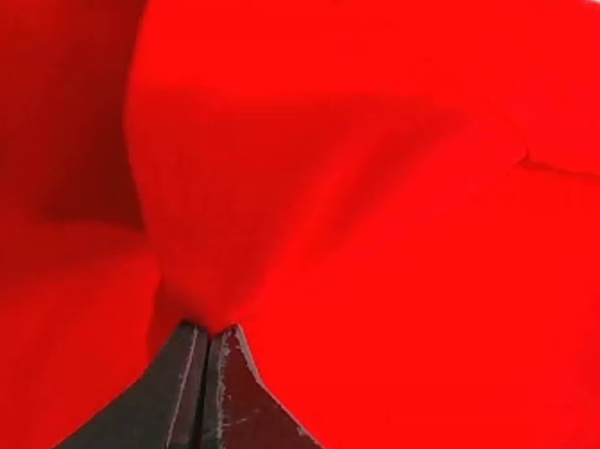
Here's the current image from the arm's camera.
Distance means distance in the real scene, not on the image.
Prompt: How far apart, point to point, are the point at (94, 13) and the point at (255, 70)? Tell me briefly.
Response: Just about 0.067 meters.

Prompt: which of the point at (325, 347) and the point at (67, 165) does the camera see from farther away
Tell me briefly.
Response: The point at (325, 347), it's more distant.

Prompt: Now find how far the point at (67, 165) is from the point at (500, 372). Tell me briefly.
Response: I get 0.311 meters.

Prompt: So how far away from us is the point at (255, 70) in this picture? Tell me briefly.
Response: Depth: 0.273 meters.

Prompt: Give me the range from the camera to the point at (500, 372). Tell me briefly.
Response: Around 0.444 meters.

